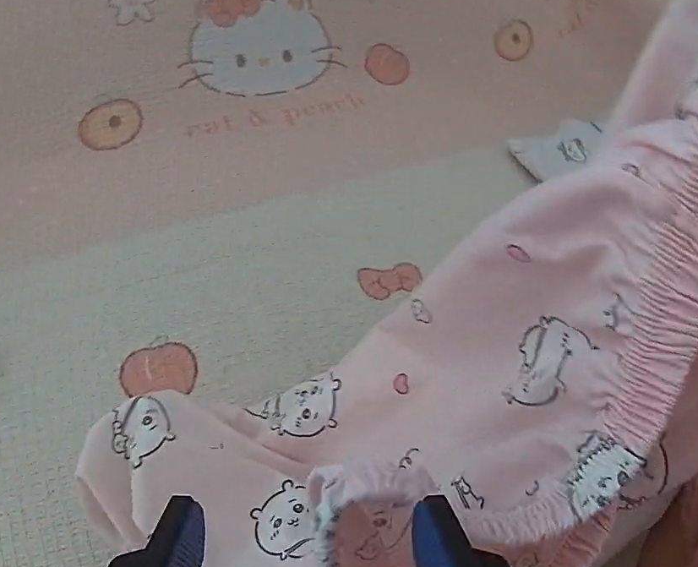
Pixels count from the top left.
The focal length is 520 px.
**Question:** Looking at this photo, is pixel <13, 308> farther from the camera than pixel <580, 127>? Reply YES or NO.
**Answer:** NO

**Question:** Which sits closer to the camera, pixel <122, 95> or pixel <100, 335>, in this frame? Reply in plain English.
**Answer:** Pixel <100, 335> is closer.

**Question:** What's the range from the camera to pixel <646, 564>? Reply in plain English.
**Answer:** 14.0 in.

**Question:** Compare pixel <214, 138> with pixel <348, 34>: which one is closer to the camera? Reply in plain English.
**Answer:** It's pixel <214, 138>.

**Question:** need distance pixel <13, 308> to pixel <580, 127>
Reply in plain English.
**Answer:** Around 24.9 in, point to point.

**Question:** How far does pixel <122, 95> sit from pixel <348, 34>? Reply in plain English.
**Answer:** Around 11.3 in.

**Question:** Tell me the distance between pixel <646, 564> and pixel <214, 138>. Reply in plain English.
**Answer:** About 23.0 in.

